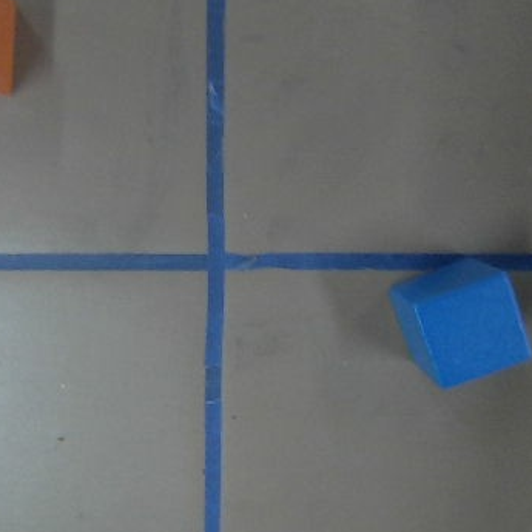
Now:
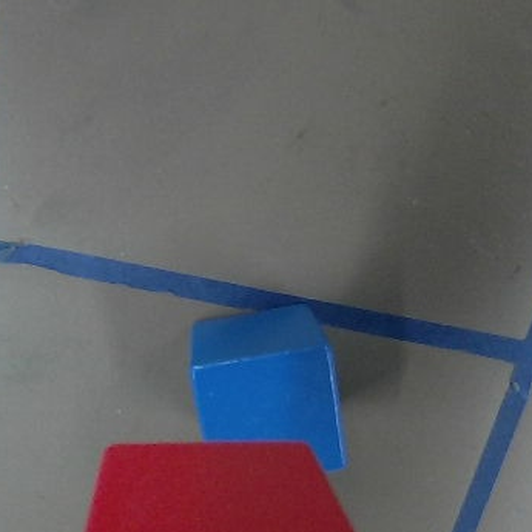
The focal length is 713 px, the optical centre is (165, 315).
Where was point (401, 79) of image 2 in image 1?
[505, 91]
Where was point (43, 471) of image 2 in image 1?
[295, 420]
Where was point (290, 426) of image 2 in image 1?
[489, 331]
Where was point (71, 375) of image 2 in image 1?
[306, 343]
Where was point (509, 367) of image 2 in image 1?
out of view
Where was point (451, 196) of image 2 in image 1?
out of view
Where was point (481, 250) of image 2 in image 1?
out of view
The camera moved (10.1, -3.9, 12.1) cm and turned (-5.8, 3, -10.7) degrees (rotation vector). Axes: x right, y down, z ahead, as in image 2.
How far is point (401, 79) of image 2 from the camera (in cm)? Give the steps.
Match in image 1: (505, 91)
Lens distortion: small
With the camera's turn undone = (505, 91) rotated by (5.8, -3, 10.7) degrees = (513, 81)
Shift in x = 513 - 401 = 112 px
Pixels from centre = 513 - 165 = 348 px
Depth = (focal length * move right - pixels from centre * move ahead) / shift = (713 * 10.1 - 348 * 12.1) / 112 = (7201.3 - 4210.8) / 112 = 2990.5 / 112 = 26.7 cm
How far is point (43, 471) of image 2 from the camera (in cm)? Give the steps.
Match in image 1: (295, 420)
Lens distortion: small
With the camera's turn undone = (295, 420) rotated by (5.8, -3, 10.7) degrees = (241, 365)
Shift in x = 241 - 43 = 198 px
Pixels from centre = 241 - 165 = 76 px
Depth = (focal length * move right - pixels from centre * move ahead) / shift = (713 * 10.1 - 76 * 12.1) / 198 = (7201.3 - 919.6) / 198 = 6281.7 / 198 = 31.7 cm
